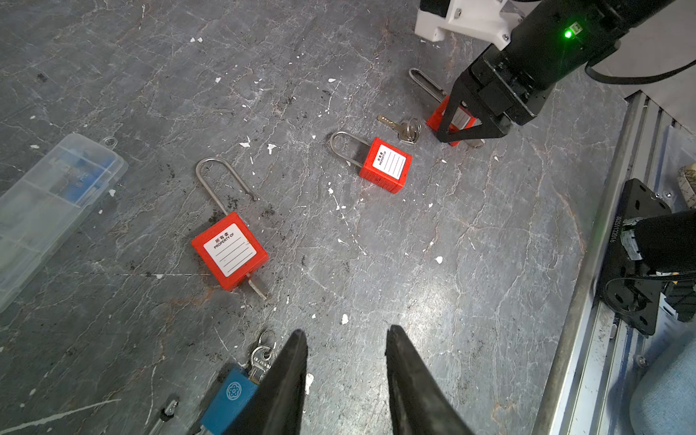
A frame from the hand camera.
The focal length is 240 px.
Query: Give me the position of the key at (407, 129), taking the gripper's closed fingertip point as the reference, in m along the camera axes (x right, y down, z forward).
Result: (0.072, -0.137, 0.198)
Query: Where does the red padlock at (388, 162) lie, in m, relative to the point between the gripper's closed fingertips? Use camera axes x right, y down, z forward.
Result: (0.042, -0.093, 0.156)
